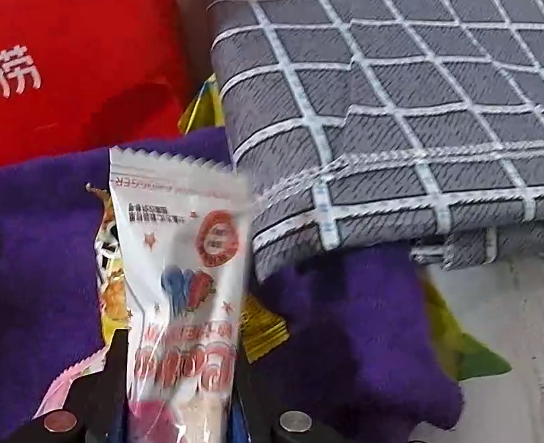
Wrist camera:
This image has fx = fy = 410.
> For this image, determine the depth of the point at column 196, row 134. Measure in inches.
About 8.0 in
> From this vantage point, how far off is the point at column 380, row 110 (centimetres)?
About 16.9 cm
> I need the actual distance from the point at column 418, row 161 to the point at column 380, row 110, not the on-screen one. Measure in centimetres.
About 3.0 cm
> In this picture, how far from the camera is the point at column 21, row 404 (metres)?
About 0.141 m
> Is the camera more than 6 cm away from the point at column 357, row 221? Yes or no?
Yes
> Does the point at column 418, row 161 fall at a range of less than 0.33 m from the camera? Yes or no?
Yes
